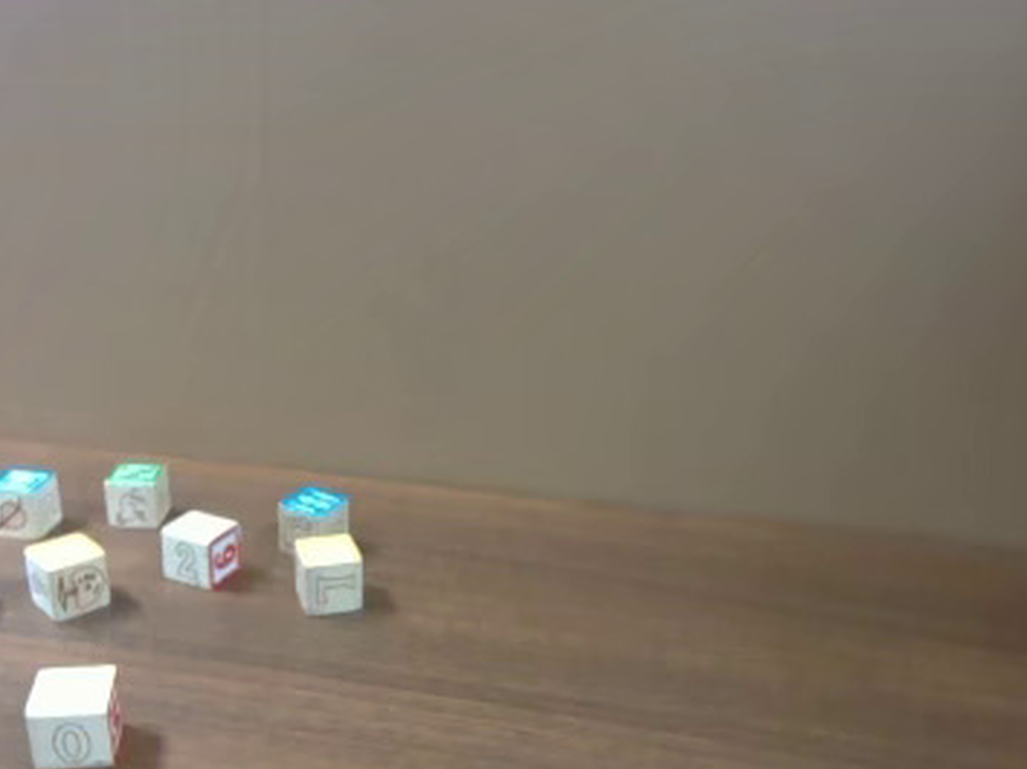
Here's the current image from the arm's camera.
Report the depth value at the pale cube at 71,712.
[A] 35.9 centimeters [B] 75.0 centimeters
[A]

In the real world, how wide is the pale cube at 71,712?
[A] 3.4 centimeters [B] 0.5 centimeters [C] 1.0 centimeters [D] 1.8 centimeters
[A]

